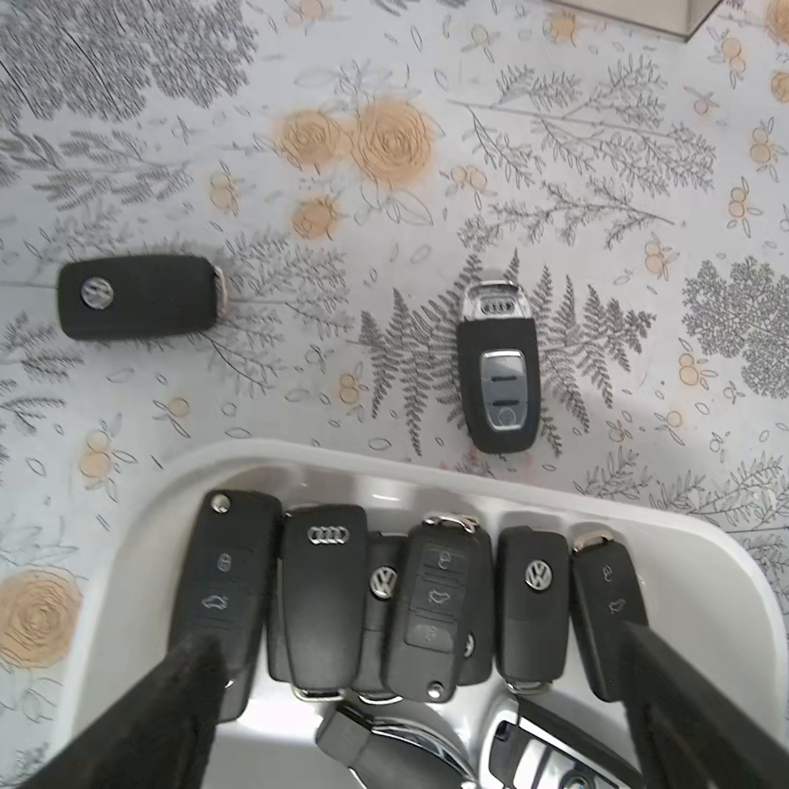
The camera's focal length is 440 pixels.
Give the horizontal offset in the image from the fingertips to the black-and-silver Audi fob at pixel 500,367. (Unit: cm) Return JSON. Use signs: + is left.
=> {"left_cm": -4}
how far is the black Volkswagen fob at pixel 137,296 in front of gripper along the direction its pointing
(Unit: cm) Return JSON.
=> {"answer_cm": 13}
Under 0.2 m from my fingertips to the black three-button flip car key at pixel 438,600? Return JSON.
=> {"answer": true}
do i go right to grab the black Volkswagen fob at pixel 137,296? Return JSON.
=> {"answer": false}
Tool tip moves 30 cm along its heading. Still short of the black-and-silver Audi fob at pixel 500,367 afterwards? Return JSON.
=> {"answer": false}
